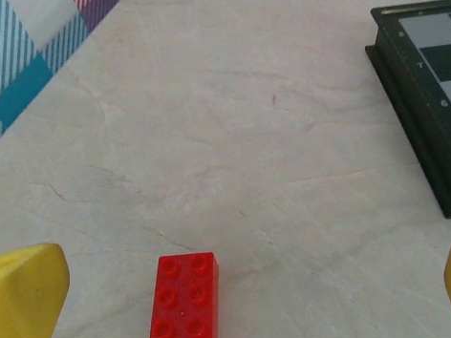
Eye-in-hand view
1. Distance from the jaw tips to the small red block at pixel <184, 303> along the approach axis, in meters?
0.065 m.
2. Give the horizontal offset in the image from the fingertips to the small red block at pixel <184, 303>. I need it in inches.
1.4 in to the left.
